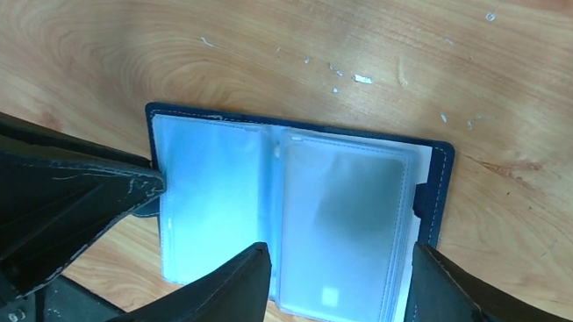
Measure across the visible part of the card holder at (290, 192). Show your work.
Real span ≈ 14.7 cm
Edges: (159, 201), (435, 244)
Span in the image = √((435 − 159)² + (244 − 201)²) = 279 px
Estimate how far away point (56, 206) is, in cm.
15.6
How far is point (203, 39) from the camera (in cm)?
17.9
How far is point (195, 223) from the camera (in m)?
0.203
